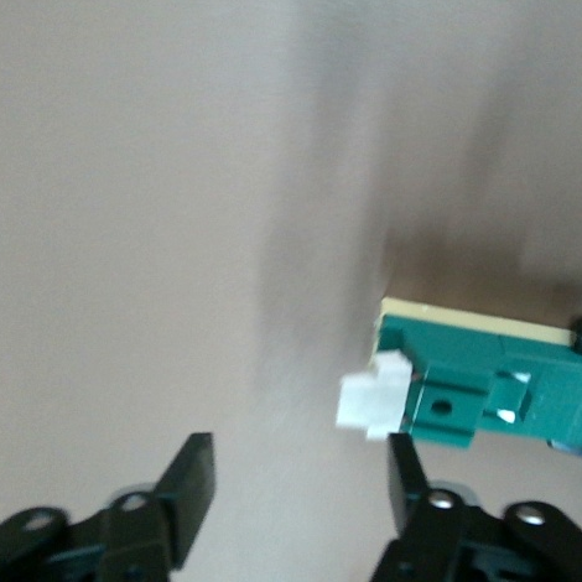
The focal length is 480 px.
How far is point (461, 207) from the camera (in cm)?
20.5
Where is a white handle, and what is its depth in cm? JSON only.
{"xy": [372, 400], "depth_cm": 20.0}
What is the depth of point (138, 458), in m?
0.298
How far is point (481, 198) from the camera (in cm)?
20.3
